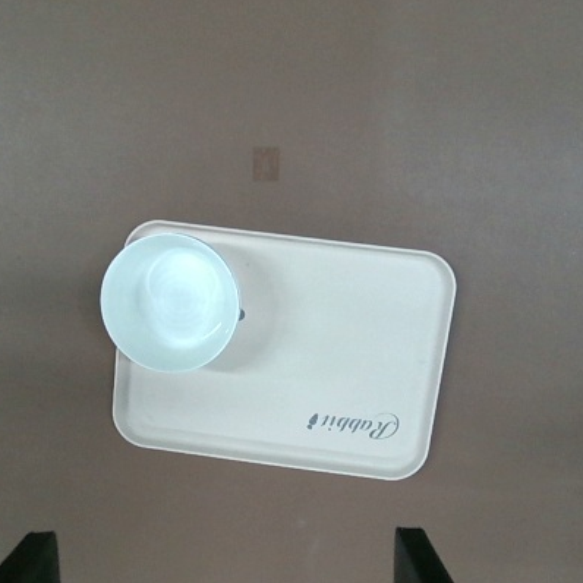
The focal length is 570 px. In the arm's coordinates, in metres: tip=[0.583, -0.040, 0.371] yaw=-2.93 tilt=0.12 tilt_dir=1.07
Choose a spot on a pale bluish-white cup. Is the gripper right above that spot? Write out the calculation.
Pale bluish-white cup: at (170, 308)
Spot straight below the gripper: (286, 319)
Gap right in the image ≈ -0.106 m
Gap up in the image ≈ 0.015 m
Image right, in the arm's axes = (cos(yaw), sin(yaw)) = (cos(-2.93), sin(-2.93)) = (-0.978, -0.210)
Image up, in the arm's axes = (-sin(yaw), cos(yaw)) = (0.210, -0.978)
Move = gap right × image right + gap up × image up = -0.106 × (-0.978, -0.210) + 0.015 × (0.210, -0.978) = (0.107, 0.008) m
Goal = tip + move = (0.583, -0.040) + (0.107, 0.008) = (0.690, -0.032) m
Distance to move = √(0.107² + 0.008²) = 0.107 m
Lined up (within 0.02 m)? 0.107 ≥ 0.02, so no
